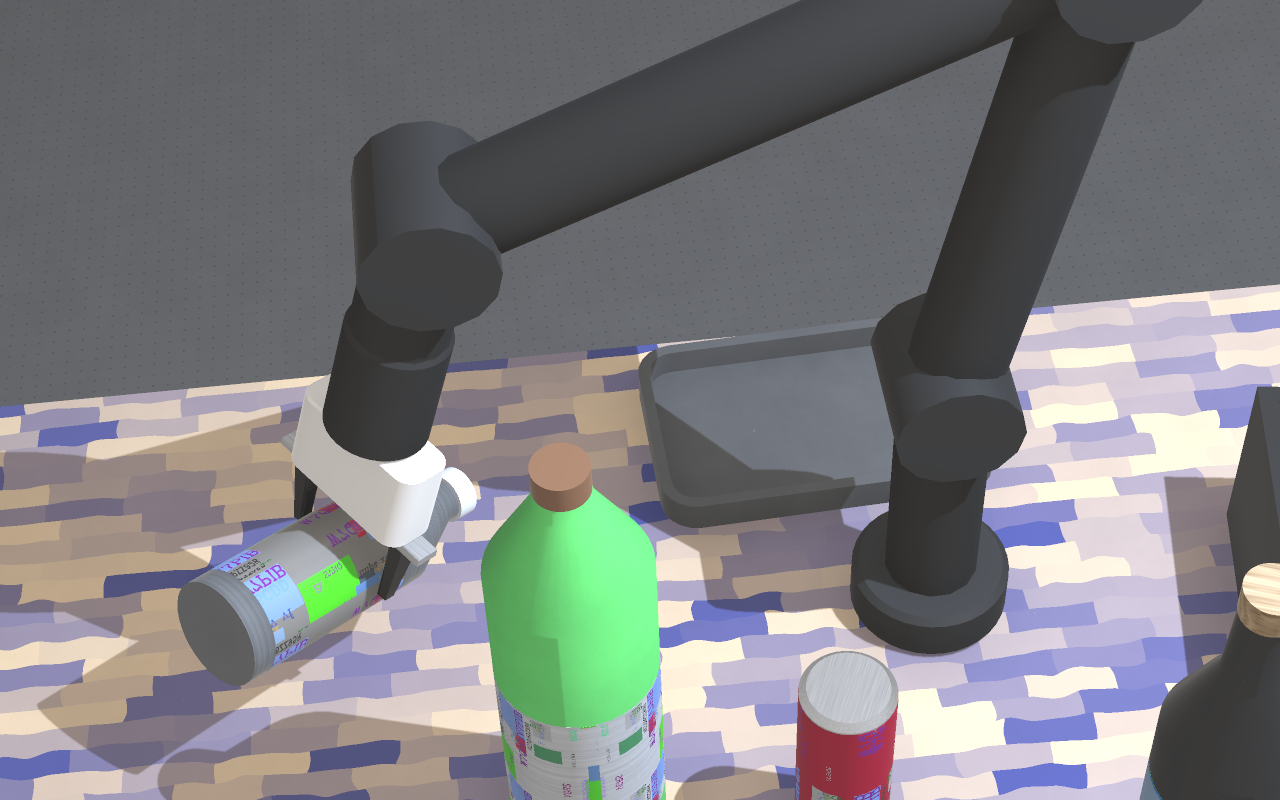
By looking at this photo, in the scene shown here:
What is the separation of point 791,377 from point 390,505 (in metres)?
0.38

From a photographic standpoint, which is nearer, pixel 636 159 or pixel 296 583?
pixel 636 159

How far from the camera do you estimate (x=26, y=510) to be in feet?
5.07

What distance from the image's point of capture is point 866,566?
1450 millimetres

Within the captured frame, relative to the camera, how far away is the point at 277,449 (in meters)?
1.57

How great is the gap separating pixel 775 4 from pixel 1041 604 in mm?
1467

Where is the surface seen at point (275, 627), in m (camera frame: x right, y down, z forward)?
(-0.198, 0.124, 1.314)

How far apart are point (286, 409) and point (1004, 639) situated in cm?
49.4

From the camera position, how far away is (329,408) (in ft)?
4.22

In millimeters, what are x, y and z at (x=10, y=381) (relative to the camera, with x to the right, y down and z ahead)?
(-640, -19, 2455)

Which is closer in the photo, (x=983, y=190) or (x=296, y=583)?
(x=983, y=190)

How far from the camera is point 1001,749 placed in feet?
4.60

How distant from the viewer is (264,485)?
155.3 cm

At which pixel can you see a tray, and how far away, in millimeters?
(767,425), 1569 millimeters

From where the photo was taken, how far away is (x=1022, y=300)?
1253 millimetres

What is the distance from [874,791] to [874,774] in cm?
1.8

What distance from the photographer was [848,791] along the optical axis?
4.267 feet

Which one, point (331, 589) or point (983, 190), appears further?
point (331, 589)
